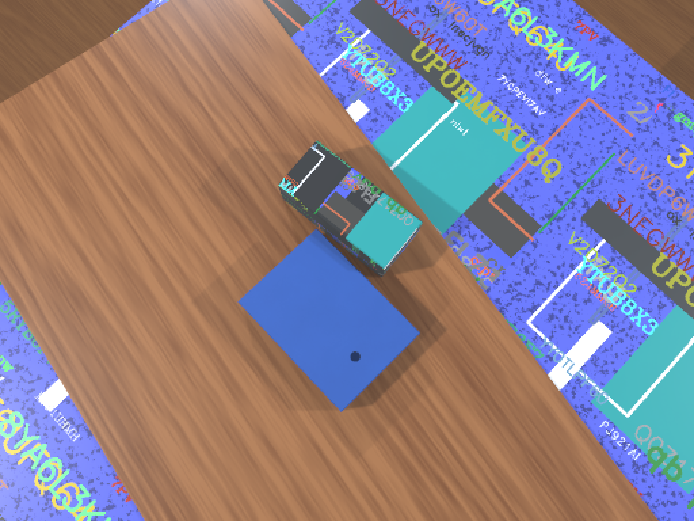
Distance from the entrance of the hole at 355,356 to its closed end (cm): 0.7 cm
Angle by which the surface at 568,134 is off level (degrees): 0°
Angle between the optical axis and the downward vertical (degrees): 11°
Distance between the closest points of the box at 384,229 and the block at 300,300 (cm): 0.4 cm
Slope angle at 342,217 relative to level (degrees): 0°
